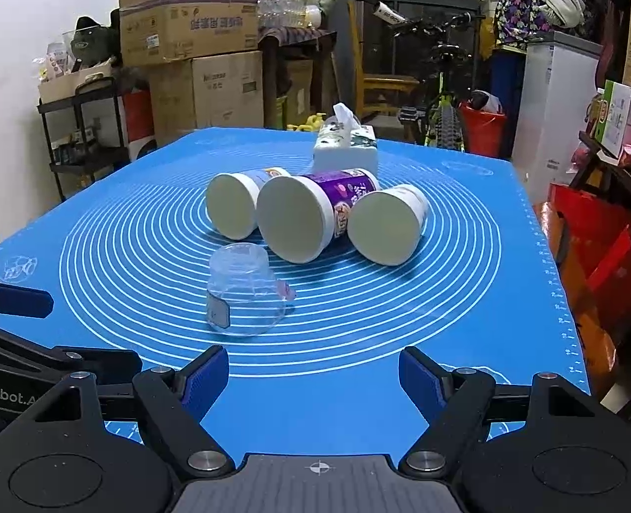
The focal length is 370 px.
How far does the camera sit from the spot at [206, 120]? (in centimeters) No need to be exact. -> 121
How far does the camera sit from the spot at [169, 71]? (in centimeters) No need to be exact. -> 111
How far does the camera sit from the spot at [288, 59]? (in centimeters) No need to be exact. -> 163
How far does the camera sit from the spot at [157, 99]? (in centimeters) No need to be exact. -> 120
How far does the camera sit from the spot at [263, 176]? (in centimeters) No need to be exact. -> 39
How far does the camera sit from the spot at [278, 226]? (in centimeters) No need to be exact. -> 34
